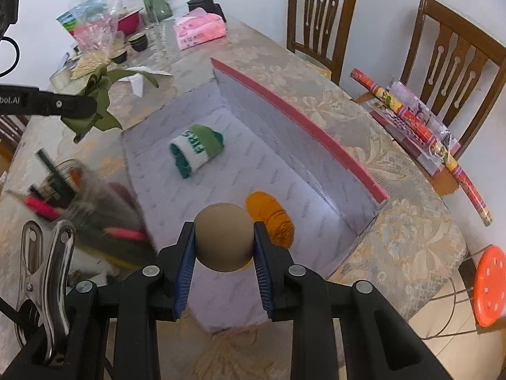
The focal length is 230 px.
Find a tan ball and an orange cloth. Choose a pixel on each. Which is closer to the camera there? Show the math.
Tan ball: pixel (225, 242), depth: about 10.7 cm
Orange cloth: pixel (272, 218), depth: about 19.7 cm
Depths: 10.7 < 19.7
Closer: tan ball
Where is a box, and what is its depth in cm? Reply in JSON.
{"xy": [298, 115], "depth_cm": 18.6}
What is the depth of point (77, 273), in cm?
20.5
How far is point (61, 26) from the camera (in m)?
0.768
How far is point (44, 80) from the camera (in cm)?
93.6
